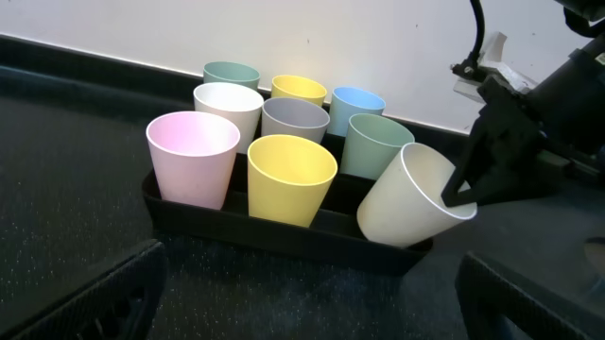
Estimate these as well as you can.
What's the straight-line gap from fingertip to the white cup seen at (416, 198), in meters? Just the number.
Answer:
0.173
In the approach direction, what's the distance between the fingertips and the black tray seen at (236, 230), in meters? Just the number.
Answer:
0.143
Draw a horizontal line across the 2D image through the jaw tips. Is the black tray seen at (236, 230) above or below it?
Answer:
above
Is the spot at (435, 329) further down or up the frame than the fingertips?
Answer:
down
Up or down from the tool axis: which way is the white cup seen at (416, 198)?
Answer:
down
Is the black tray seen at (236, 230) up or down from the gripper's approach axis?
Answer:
down
